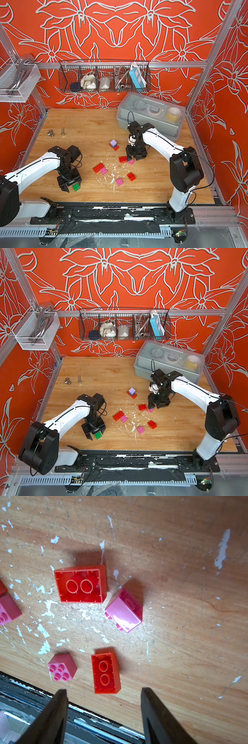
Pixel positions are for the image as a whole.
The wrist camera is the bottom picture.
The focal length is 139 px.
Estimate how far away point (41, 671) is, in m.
0.261
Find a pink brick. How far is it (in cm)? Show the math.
Pixel: (125, 612)
Opposite edges: (113, 599), (138, 625)
Span in the image = sqrt((138 - 113)**2 + (625 - 599)**2) = 36 px
Physical span ~ 3.2 cm
Depth = focal length * physical span / span in the image = 139 * 3.2 / 36 = 12.4 cm
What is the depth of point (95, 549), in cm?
14.2
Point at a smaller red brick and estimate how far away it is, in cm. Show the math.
Pixel: (106, 672)
Opposite edges: (93, 675), (118, 672)
Span in the image = sqrt((118 - 93)**2 + (675 - 672)**2) = 25 px
Physical span ~ 3.6 cm
Depth = focal length * physical span / span in the image = 139 * 3.6 / 25 = 20.0 cm
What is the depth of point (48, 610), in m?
0.192
